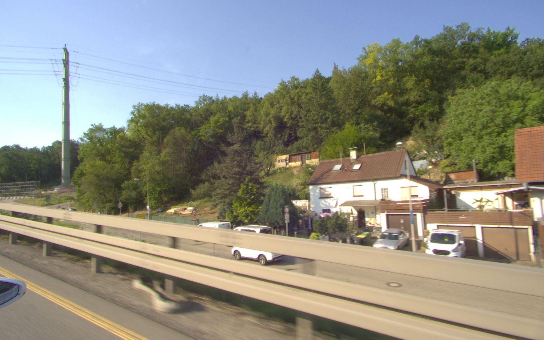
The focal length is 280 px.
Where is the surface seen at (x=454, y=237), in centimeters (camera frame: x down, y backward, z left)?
(409, -1906, -1247)

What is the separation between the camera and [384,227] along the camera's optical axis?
25.8 meters

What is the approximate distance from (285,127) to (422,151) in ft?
123

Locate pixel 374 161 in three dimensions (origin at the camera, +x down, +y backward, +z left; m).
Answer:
(-1.48, -31.58, -11.63)

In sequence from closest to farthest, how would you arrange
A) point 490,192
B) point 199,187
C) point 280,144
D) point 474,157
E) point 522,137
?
point 522,137, point 490,192, point 474,157, point 199,187, point 280,144

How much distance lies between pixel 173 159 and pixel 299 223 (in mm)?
38370

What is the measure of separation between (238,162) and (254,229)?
1058 cm

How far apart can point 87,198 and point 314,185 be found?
58538 millimetres

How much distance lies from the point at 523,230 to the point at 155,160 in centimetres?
5526

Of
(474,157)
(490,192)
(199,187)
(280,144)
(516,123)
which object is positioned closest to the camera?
(490,192)

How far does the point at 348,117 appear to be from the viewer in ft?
190

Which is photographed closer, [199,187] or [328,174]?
[328,174]

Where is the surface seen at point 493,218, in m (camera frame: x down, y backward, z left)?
(3.07, -20.52, -16.33)

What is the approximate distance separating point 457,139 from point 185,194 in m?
49.9

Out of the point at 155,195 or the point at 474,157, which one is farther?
the point at 155,195

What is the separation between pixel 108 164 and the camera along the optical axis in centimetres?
6670

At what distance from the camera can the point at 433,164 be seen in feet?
124

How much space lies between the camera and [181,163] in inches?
2576

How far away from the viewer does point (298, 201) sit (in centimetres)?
3973

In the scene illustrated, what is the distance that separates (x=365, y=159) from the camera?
32.9 metres

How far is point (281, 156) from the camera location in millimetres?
61204

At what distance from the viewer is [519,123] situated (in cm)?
2815

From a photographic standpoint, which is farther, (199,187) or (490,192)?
(199,187)
